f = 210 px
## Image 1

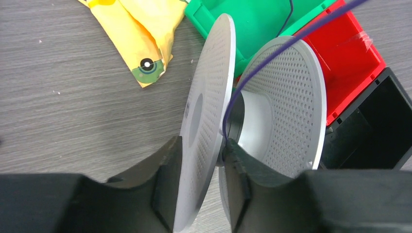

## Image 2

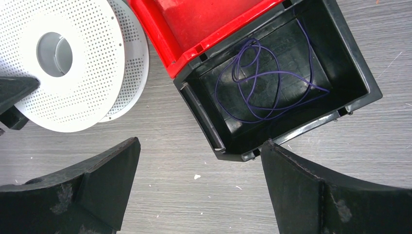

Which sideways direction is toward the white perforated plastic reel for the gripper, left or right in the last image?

left

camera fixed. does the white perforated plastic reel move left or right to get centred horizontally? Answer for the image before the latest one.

left

